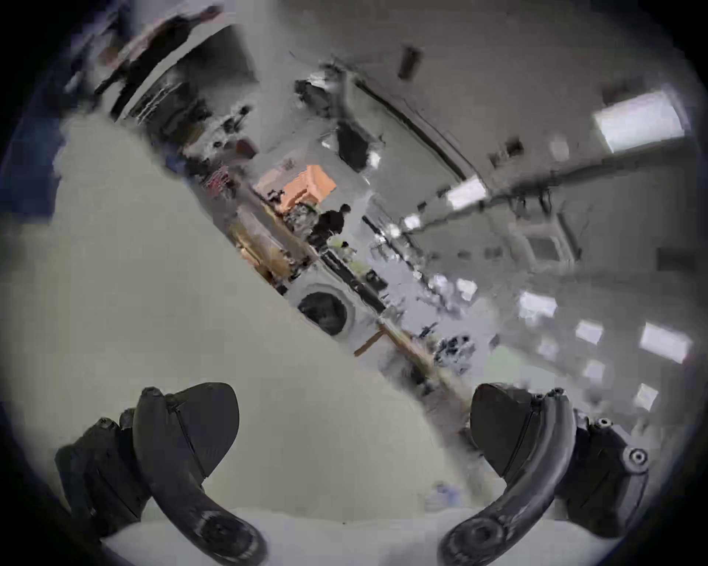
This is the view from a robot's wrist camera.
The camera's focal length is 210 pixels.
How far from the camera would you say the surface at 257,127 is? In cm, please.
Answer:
about 414.8 centimeters
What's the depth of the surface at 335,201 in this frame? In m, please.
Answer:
about 6.140 meters
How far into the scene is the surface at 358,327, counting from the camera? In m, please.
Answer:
about 1.452 meters
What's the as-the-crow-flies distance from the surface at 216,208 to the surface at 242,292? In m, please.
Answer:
about 3.567 meters
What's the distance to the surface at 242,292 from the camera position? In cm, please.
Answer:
about 63.4 centimeters
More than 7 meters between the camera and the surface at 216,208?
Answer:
no
